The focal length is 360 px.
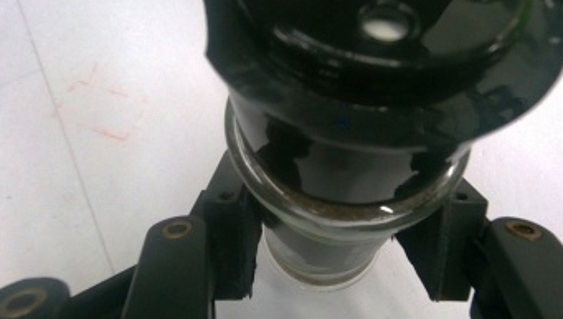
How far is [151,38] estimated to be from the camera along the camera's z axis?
7.79 inches

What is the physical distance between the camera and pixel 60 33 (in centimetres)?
20.1

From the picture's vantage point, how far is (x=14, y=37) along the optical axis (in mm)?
202

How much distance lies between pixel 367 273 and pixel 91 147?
13.7 centimetres

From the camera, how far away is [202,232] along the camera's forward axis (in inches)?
2.73

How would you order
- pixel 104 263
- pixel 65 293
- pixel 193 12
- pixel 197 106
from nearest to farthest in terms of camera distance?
pixel 65 293 < pixel 104 263 < pixel 197 106 < pixel 193 12

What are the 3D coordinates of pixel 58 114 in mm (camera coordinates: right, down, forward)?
(-110, -22, 180)

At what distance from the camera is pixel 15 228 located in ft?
0.52

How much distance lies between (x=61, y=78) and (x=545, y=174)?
0.790 feet

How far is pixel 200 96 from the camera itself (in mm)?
181

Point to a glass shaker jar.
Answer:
[349,180]

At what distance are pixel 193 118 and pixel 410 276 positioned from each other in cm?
12.0

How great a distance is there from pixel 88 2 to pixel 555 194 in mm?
264

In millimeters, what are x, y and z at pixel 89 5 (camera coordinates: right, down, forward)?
(-112, -90, 210)

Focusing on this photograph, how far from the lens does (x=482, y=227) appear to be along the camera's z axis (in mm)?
74

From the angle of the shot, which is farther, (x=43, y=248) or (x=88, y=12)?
(x=88, y=12)

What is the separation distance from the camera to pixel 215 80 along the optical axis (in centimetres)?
18.5

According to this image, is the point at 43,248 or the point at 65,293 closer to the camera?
the point at 65,293
